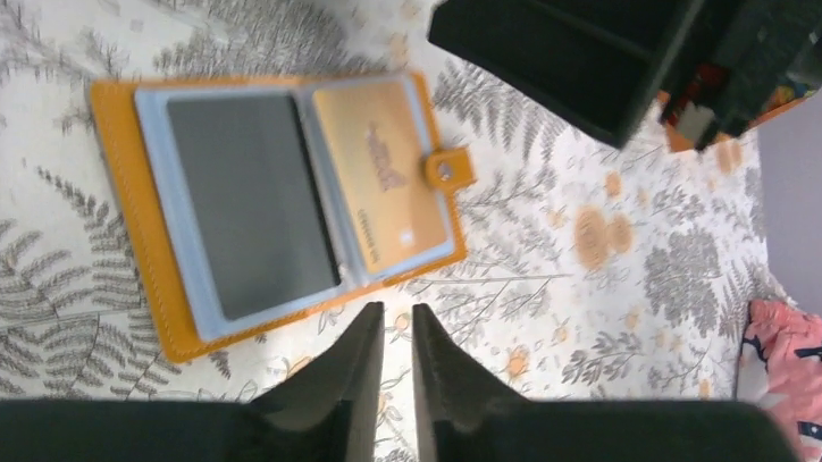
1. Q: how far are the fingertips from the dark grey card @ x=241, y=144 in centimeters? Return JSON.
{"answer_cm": 9.9}
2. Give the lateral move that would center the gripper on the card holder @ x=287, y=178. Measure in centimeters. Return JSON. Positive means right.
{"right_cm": -4.7}
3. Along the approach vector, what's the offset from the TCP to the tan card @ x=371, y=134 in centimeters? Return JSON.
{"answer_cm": 11.0}
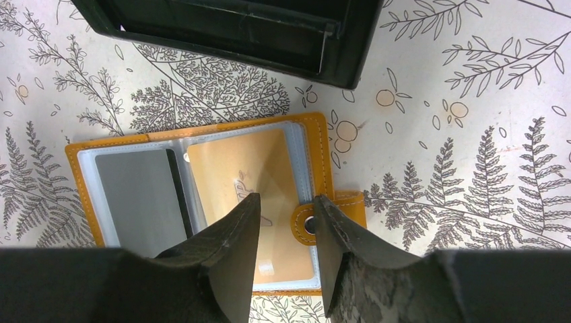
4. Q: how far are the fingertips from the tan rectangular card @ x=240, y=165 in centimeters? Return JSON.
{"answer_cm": 3.1}
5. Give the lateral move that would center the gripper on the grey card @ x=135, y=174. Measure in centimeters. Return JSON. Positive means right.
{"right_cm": -9.1}
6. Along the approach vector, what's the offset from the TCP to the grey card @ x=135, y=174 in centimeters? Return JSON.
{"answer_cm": 2.5}
